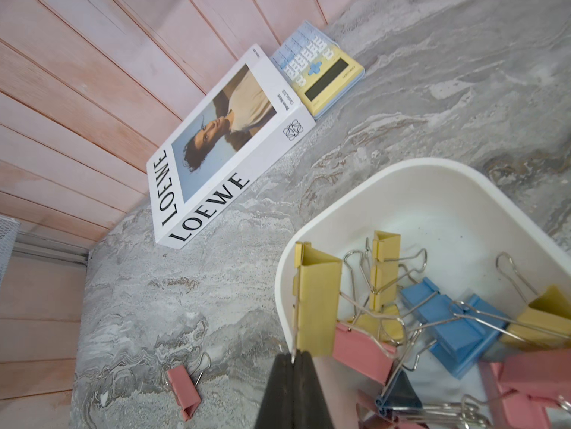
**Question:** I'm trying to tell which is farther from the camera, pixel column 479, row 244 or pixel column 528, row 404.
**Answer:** pixel column 479, row 244

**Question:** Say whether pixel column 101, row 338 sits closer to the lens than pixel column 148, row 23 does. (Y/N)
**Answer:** N

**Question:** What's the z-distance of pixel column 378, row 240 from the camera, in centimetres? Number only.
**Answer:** 17.8

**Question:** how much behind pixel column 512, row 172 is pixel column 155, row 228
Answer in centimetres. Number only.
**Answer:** 17.8

